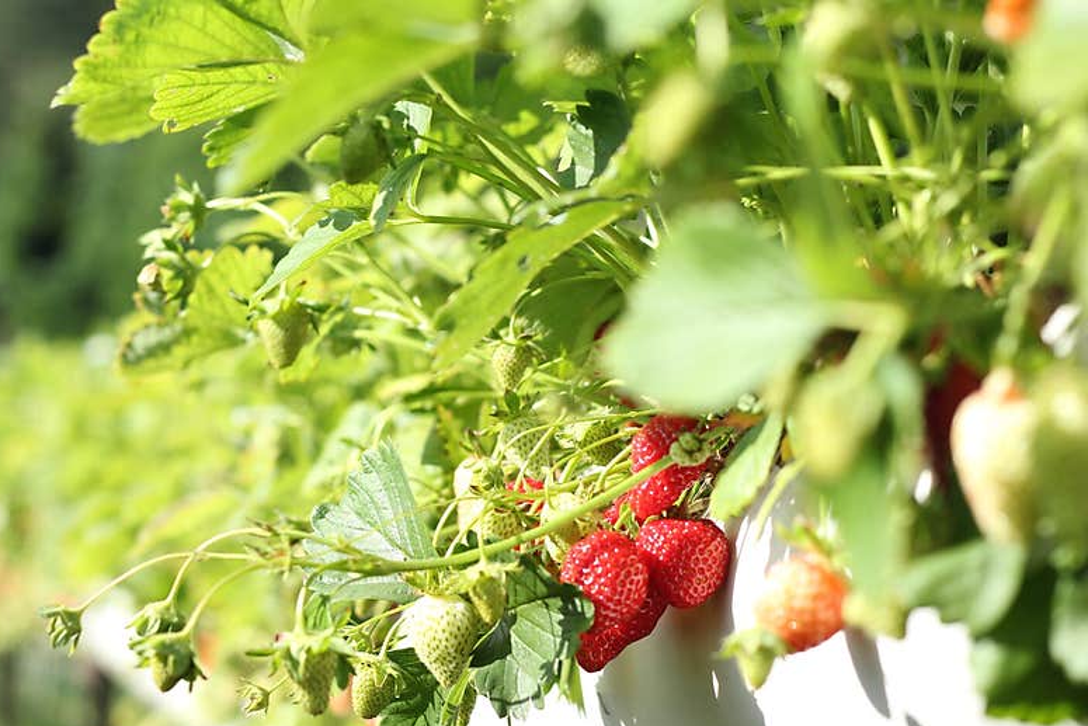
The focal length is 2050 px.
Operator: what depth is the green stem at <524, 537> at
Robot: roughly 616 mm
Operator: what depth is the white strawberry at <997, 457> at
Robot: roughly 429 mm
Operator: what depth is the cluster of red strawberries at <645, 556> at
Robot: roughly 640 mm
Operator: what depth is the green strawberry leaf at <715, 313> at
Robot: roughly 434 mm
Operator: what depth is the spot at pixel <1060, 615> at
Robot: roughly 459 mm
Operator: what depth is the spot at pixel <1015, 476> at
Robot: roughly 428 mm
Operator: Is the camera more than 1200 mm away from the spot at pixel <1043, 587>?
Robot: no
